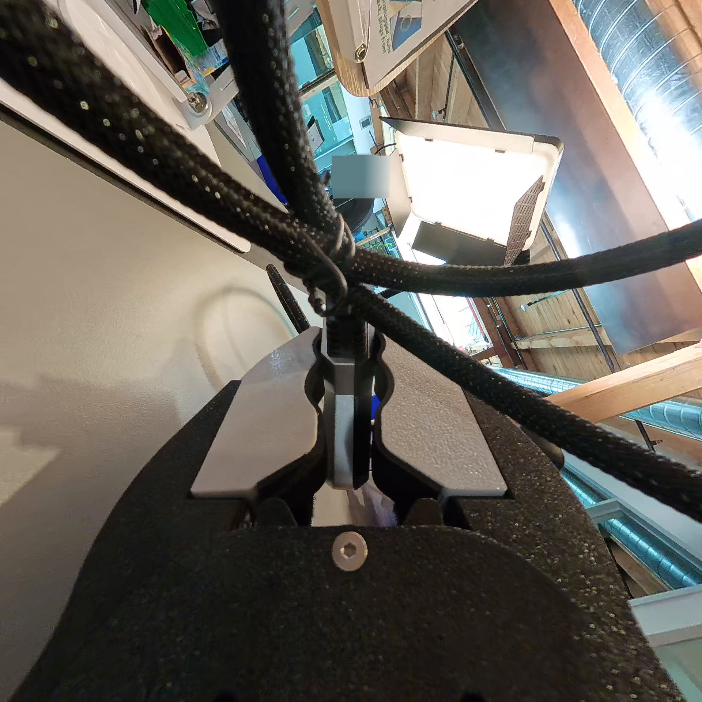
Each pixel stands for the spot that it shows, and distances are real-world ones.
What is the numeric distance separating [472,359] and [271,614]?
6.5 centimetres

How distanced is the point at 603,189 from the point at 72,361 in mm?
2631

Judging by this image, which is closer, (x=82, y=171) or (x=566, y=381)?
(x=82, y=171)

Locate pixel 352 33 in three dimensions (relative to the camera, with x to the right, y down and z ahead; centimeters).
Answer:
(0.1, -24.8, 22.9)

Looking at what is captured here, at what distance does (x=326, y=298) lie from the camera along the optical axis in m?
0.08

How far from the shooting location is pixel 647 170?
1.70 meters

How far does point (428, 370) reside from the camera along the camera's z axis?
9.8 centimetres

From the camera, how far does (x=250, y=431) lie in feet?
0.25

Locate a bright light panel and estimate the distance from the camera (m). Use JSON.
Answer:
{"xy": [467, 182], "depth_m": 0.520}

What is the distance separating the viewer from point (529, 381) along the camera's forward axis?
13.586ft

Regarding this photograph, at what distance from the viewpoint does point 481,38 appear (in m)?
2.14

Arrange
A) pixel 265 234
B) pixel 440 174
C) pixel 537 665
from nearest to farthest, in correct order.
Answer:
pixel 537 665 → pixel 265 234 → pixel 440 174

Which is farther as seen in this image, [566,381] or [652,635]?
[566,381]

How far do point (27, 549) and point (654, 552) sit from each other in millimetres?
3533

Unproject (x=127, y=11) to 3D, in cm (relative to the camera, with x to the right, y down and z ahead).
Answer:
(-27.0, -41.1, 35.6)

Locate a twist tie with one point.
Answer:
[334, 273]

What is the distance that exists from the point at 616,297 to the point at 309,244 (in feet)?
7.89

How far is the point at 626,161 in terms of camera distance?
180.1 cm

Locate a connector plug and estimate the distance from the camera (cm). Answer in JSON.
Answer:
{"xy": [343, 380], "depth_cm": 10.4}

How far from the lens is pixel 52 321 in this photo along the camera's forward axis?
9.6cm
